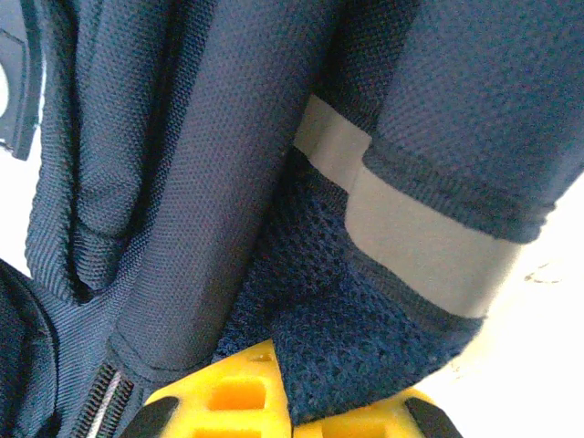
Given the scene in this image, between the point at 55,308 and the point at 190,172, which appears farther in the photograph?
the point at 55,308

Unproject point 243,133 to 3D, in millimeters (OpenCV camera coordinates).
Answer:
(-9, -14, 61)

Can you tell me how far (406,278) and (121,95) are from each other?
6.5 centimetres

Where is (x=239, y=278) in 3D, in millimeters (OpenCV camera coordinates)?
(-11, 12, 74)

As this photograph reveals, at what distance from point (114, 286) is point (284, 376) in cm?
5.4

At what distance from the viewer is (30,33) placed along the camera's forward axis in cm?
8.0

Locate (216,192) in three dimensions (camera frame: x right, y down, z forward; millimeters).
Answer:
(-14, -5, 64)

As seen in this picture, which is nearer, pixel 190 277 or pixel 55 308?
pixel 190 277

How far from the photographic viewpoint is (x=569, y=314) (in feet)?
0.243

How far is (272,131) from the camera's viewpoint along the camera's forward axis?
0.062 meters

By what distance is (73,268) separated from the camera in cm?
8.4

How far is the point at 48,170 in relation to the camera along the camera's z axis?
7.8 cm

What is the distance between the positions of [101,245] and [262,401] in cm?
5.0

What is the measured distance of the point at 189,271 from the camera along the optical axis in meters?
0.069

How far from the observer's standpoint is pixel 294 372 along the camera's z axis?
0.063 meters

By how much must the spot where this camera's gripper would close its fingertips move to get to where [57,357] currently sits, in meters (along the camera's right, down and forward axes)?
(-0.077, 0.009, 0.019)

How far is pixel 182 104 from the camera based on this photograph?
3.02 inches

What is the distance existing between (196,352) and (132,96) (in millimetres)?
56

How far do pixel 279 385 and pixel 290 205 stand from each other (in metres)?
0.035

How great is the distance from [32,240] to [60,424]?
0.075 metres

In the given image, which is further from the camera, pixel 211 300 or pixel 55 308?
pixel 55 308

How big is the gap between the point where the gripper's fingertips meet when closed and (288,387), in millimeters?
33

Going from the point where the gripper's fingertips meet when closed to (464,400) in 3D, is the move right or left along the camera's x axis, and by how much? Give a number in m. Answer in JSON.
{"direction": "right", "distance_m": 0.041}

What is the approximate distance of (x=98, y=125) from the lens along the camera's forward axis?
0.075 m
